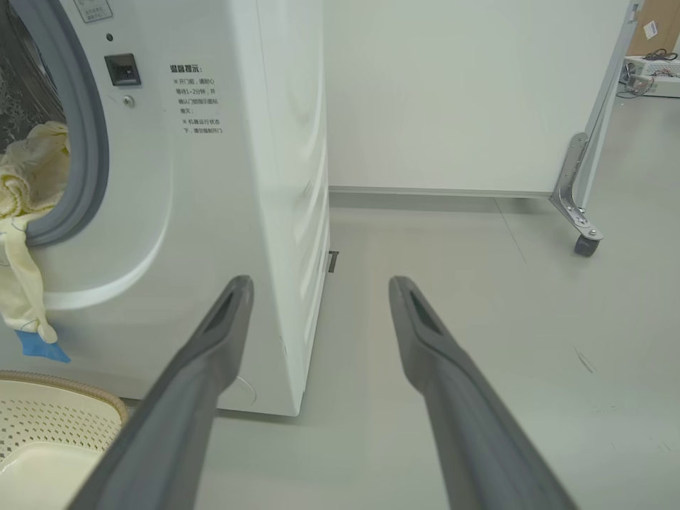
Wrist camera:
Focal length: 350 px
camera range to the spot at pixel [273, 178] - 26.2 cm
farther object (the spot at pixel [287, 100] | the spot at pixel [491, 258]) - the spot at pixel [491, 258]
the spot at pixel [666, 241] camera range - 75.8 cm
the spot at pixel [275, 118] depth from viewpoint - 26.6 cm
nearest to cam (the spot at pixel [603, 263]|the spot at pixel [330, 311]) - the spot at pixel [330, 311]
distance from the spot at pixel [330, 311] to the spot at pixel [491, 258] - 34.6 cm
